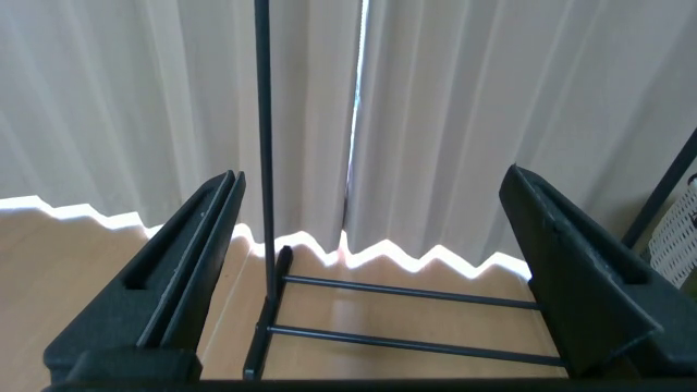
Depth comparison of the spot at pixel (377, 175) and the spot at pixel (280, 240): the farther is the spot at pixel (280, 240).
The camera is separated from the spot at pixel (296, 205) by 104.5 cm.
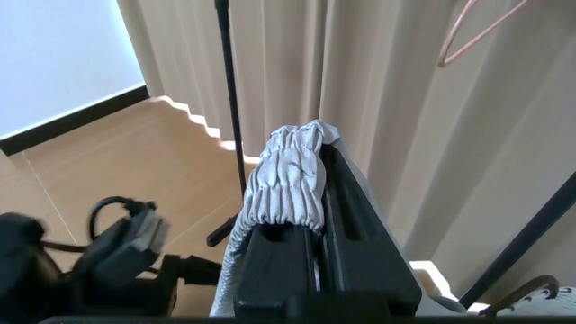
Depth comparison of the spot at pixel (553, 94) and the spot at pixel (153, 187): the farther is the spot at pixel (153, 187).
The camera is separated from the spot at pixel (416, 103) by 67.1 cm.
